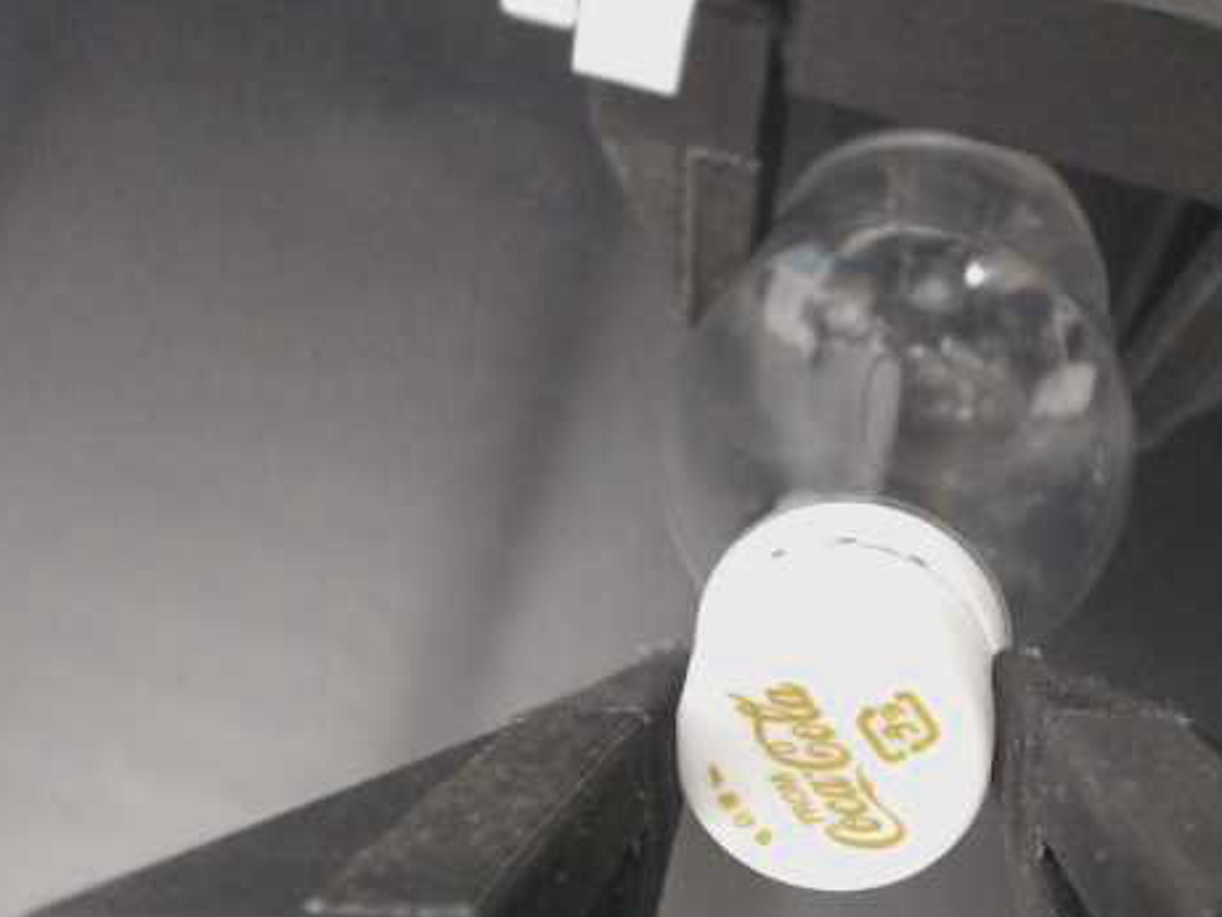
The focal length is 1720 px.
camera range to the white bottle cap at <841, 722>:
157 mm
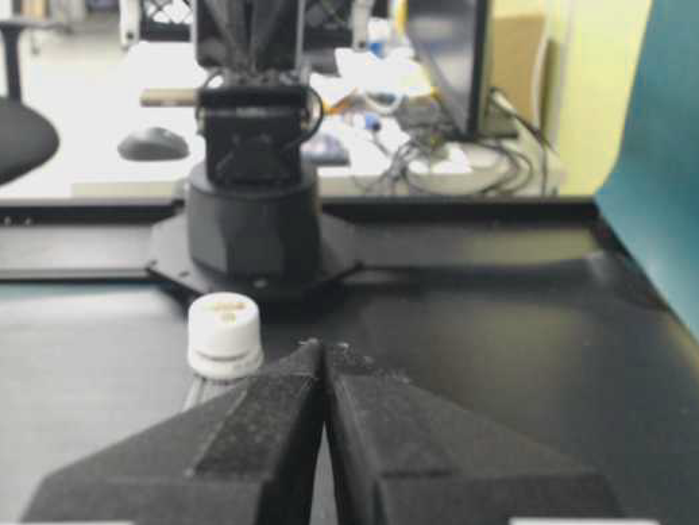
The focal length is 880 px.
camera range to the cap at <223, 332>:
379 mm
